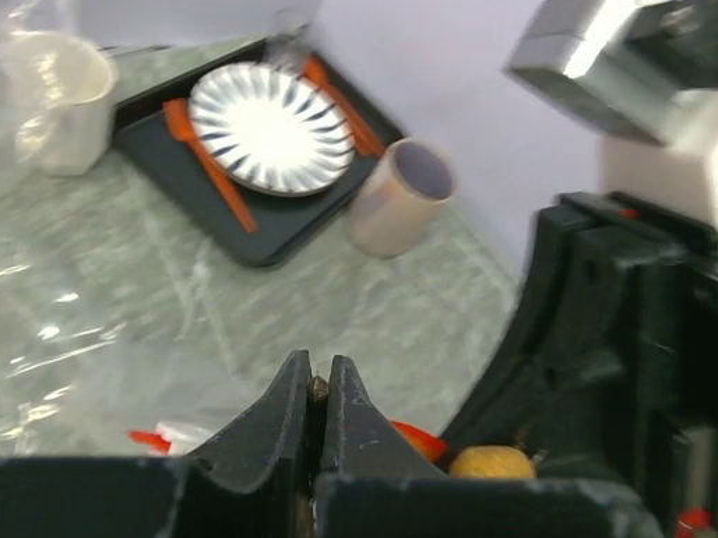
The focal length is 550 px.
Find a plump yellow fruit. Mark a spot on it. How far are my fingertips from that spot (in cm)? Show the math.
Where the fingertips would meet: at (326, 367), depth: about 14.9 cm
Plump yellow fruit: at (482, 460), depth: about 16.4 cm
Ahead = object depth - fingertip depth = 16.4 - 14.9 = 1.5 cm
Right of the fingertips: about 4.6 cm
Down from the fingertips: about 3.0 cm
Total distance = sqrt(ahead^2 + right^2 + down^2) = sqrt(1.5^2 + 4.6^2 + 3.0^2) = 5.7 cm
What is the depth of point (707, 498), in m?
0.151
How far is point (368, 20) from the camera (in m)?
0.768
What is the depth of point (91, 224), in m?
0.528
